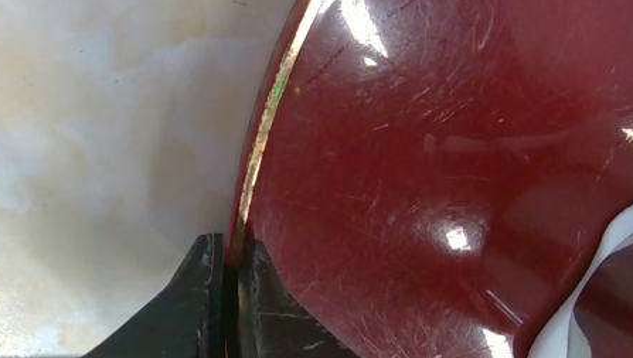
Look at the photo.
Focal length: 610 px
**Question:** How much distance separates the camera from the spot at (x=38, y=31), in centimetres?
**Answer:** about 11.5 centimetres

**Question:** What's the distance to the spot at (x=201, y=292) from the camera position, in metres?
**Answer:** about 0.103 metres

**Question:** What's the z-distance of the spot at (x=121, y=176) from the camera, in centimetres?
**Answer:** about 13.3 centimetres

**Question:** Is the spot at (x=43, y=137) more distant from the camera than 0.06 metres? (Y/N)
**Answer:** Y

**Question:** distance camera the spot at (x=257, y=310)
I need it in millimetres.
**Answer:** about 96 millimetres

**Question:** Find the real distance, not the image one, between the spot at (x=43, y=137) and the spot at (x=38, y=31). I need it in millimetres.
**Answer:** about 22 millimetres

